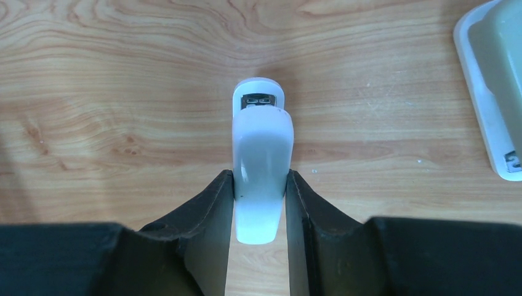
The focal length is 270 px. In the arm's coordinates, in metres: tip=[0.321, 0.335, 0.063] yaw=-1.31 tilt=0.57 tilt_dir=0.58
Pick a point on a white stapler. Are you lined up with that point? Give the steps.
White stapler: at (261, 154)
Spot straight below the gripper: (247, 178)
Error right in the picture ≈ 0.013 m
Error up in the picture ≈ 0.024 m
Picture right, in the arm's axes = (cos(yaw), sin(yaw)) = (cos(-1.31), sin(-1.31)) = (0.258, -0.966)
Picture up, in the arm's axes = (-sin(yaw), cos(yaw)) = (0.966, 0.258)
Move = error right · picture right + error up · picture up = 0.013 · (0.258, -0.966) + 0.024 · (0.966, 0.258) = (0.027, -0.006) m
Goal = tip + move = (0.321, 0.335) + (0.027, -0.006) = (0.348, 0.329) m
Distance to move = √(0.027² + (-0.006)²) = 0.028 m
Lined up (within 0.02 m)? 0.028 ≥ 0.02, so no
